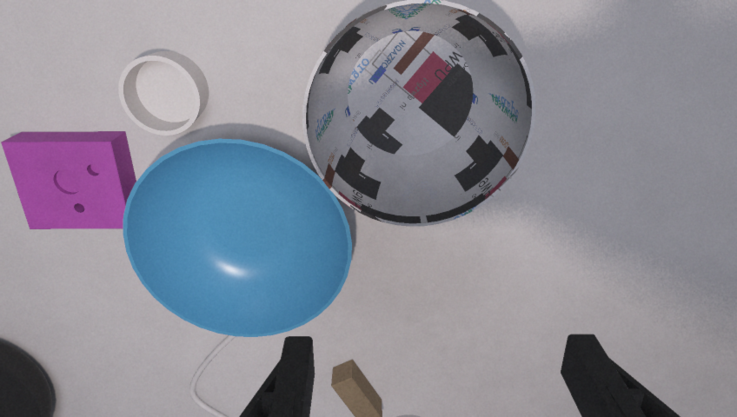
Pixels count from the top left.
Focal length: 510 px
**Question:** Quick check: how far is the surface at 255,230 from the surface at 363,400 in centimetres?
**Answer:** 19.7

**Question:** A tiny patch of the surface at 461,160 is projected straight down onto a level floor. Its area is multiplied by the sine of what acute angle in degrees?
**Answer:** 29

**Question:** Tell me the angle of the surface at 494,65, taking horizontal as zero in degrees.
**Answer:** 66

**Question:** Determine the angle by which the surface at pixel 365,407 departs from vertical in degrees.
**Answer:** 89

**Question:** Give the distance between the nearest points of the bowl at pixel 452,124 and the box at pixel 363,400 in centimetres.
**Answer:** 19.4

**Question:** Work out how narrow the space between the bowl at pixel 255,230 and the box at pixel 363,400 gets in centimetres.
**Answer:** 9.2

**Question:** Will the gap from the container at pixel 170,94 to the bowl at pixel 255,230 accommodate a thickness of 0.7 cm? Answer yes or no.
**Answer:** Yes.

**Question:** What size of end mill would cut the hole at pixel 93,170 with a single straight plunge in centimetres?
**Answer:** 0.9

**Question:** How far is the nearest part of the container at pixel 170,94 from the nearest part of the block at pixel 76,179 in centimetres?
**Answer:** 2.6

